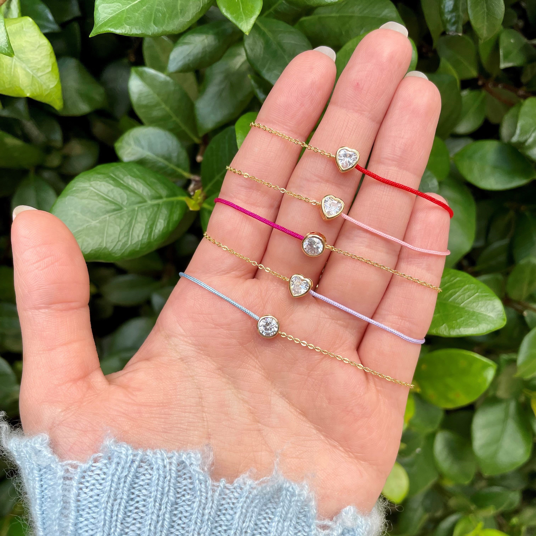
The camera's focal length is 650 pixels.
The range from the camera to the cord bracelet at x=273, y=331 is 20.7 centimetres.
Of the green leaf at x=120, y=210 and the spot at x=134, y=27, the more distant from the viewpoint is the green leaf at x=120, y=210.
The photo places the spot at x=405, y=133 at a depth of 20.3 centimetres.
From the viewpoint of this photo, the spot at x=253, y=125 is 20.5 centimetres away.
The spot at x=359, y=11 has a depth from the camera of 20.6 centimetres.
